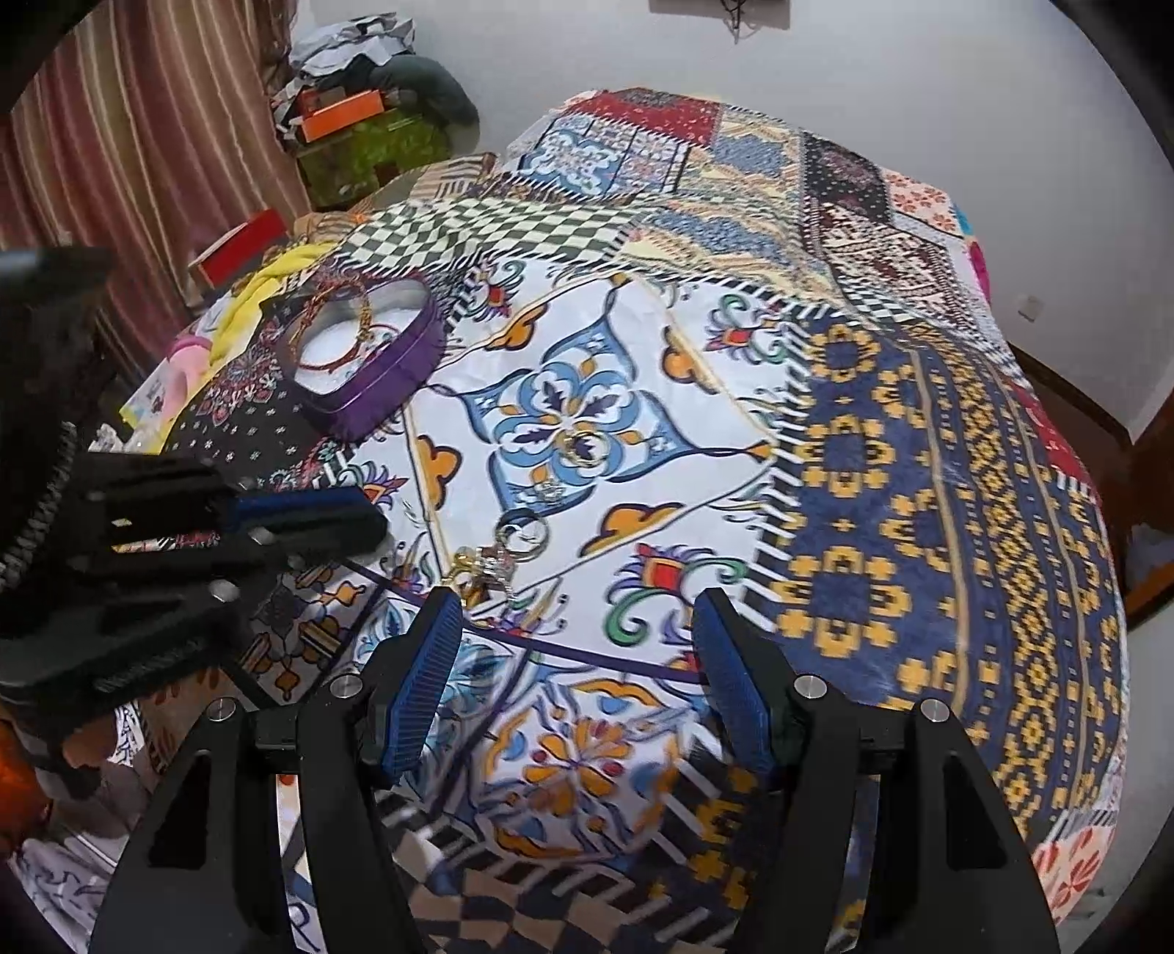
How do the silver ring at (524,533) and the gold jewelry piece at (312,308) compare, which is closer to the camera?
the silver ring
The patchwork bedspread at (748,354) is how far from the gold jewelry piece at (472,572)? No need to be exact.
about 162 mm
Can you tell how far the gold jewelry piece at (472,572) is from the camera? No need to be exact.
about 169 mm
